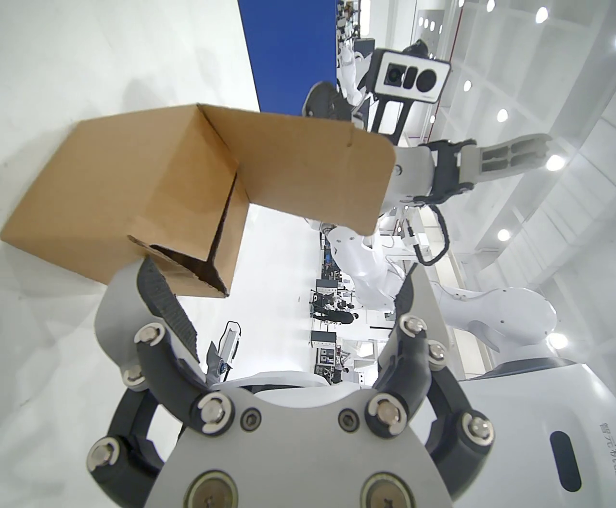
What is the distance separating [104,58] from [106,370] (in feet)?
0.677

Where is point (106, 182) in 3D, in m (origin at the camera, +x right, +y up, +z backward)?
(-0.084, 0.034, -0.095)

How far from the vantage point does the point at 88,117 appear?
0.130 meters

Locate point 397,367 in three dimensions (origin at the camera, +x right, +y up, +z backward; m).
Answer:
(0.031, -0.034, -0.072)

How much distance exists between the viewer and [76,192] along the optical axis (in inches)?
3.79

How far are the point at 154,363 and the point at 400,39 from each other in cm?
808.1

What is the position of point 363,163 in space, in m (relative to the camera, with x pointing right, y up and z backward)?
(0.030, 0.046, -0.108)

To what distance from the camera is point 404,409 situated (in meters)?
0.061

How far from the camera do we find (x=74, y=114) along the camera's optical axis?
0.122m

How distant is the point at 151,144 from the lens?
10.2cm

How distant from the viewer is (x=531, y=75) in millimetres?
3775

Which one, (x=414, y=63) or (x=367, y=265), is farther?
(x=367, y=265)

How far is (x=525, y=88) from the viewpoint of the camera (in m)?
3.943

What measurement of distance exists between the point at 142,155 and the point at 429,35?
845.2 cm

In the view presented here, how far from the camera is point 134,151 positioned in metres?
0.101

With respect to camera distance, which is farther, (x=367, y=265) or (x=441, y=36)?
(x=441, y=36)

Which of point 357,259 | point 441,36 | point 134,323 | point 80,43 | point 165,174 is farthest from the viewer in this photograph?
point 441,36

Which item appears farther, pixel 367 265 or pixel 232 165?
pixel 367 265

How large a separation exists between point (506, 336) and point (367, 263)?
323 mm

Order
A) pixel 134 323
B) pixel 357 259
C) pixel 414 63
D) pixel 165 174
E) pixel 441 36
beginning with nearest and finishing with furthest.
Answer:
pixel 134 323
pixel 165 174
pixel 414 63
pixel 357 259
pixel 441 36

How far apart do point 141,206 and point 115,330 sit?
0.045 metres

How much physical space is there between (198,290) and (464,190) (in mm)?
195

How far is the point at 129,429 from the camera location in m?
0.067
